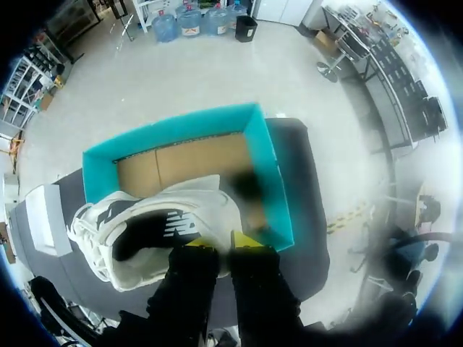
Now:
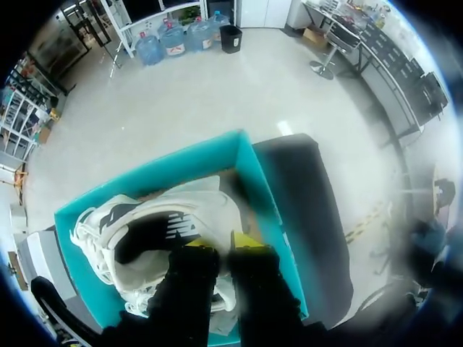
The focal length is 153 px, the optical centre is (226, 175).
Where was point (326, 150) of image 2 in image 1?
[318, 145]
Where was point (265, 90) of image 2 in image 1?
[270, 82]
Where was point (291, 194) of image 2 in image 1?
[282, 161]
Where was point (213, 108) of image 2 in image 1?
[220, 90]
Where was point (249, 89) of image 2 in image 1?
[255, 78]
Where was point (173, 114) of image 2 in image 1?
[182, 91]
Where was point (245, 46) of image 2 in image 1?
[258, 38]
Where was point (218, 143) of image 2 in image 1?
[241, 110]
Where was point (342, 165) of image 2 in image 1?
[331, 161]
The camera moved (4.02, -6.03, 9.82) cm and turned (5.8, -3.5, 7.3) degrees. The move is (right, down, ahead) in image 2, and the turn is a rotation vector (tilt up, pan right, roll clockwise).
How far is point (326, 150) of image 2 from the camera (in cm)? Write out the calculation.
Match in image 1: (318, 145)
Lens distortion: too large to triangulate
Depth by eye ≈ 114.0 cm
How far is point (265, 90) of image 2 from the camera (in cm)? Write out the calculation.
Match in image 1: (270, 82)
Lens distortion: too large to triangulate
Depth by eye ≈ 124.7 cm
